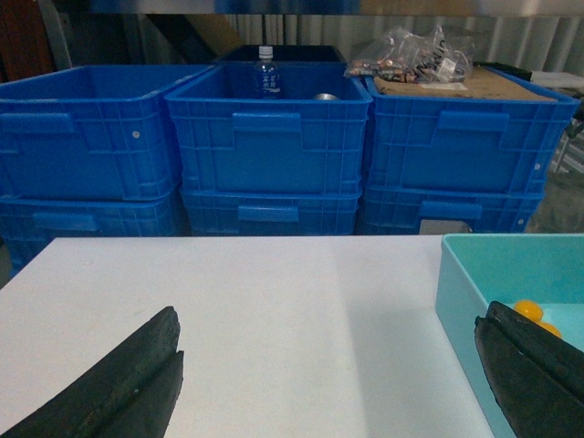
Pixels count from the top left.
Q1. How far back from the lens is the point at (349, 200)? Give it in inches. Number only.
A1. 24.8

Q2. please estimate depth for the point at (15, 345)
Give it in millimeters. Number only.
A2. 411

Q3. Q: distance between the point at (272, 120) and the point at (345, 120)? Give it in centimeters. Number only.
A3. 11.1

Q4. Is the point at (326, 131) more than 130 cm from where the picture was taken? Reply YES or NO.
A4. NO

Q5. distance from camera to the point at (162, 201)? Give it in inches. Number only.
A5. 23.8

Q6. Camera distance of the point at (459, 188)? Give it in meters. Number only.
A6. 0.650

